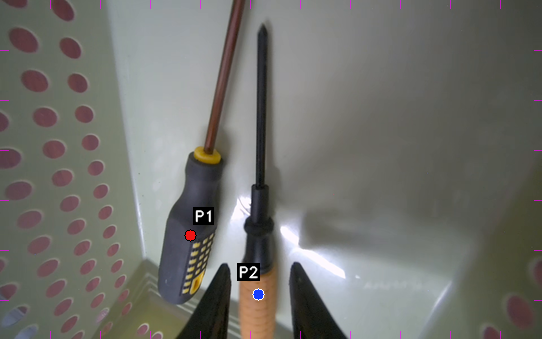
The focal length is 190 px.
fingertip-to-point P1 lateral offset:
Left: 4cm.
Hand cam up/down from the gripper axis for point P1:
Up.
